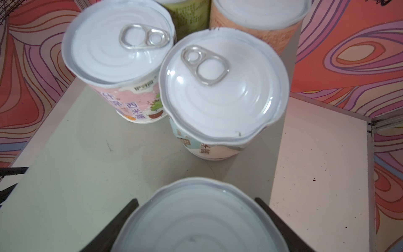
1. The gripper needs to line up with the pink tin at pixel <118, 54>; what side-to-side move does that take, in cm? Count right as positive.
-4.8
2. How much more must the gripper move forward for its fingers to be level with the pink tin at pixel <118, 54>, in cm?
4.2
